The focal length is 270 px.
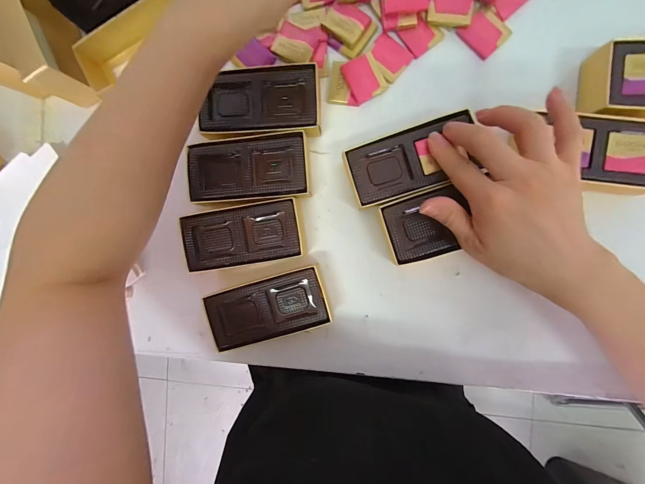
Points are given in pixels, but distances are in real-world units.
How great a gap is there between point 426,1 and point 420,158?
5.77 inches

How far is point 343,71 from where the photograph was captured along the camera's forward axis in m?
0.265

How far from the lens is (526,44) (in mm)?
256

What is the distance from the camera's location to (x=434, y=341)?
0.271 m

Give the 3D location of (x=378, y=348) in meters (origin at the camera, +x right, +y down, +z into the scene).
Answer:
(0.057, 0.108, 0.276)

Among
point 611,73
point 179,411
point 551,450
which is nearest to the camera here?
point 611,73

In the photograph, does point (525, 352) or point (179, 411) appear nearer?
point (525, 352)

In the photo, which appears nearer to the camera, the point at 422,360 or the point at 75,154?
the point at 75,154

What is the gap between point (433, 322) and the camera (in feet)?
0.891

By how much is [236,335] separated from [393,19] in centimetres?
33.4

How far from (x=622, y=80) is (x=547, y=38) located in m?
0.076

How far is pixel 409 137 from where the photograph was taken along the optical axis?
24.2 cm

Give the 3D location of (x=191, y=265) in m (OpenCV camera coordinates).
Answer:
(-0.126, 0.023, 0.262)

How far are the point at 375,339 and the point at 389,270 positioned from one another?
0.232 feet

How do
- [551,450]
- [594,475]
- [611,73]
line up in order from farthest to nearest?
[551,450] > [594,475] > [611,73]

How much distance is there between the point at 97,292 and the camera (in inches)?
7.65

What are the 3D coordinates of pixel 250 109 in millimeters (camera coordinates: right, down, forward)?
(-68, -125, 257)

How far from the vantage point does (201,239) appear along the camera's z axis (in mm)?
261

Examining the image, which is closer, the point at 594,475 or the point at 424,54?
the point at 424,54

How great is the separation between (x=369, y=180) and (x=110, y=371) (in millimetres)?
245

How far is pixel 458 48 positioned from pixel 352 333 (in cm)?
29.5

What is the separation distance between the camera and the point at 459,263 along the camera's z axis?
0.265 metres

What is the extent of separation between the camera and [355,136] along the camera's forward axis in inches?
10.72
